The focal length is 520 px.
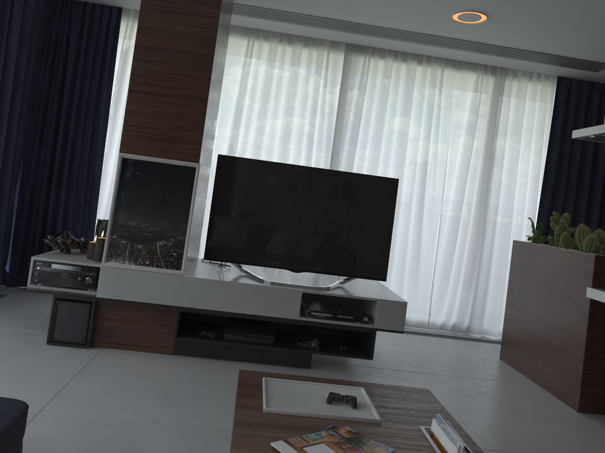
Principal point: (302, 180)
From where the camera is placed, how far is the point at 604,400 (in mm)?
3182

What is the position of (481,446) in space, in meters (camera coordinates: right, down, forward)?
(0.86, 1.28, 2.51)

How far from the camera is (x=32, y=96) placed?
457cm

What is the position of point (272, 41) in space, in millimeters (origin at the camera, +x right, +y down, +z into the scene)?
(-282, -1284, 4832)

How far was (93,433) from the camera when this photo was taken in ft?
7.02

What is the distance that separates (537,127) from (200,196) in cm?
336

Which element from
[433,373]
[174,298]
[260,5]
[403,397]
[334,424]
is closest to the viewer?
[334,424]

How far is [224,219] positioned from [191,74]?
3.14 feet

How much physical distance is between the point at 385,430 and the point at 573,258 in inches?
89.5

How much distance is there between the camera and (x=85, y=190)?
4.60 m

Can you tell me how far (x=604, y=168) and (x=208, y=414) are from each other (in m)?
4.34

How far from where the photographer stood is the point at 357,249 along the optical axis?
3.51 meters

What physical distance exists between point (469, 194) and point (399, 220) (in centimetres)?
72

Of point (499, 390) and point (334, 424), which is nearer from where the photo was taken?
point (334, 424)

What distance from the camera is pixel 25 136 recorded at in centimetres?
455

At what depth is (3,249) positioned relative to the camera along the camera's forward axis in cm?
443

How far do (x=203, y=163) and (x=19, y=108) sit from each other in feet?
6.10

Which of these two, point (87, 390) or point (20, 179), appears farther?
point (20, 179)

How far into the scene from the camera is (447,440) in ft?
5.36

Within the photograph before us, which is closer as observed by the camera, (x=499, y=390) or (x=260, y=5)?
(x=499, y=390)

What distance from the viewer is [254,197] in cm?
346

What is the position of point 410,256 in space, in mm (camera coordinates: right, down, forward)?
(1016, 720, 4919)

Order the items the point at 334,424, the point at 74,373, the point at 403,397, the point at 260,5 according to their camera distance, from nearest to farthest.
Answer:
the point at 334,424 < the point at 403,397 < the point at 74,373 < the point at 260,5
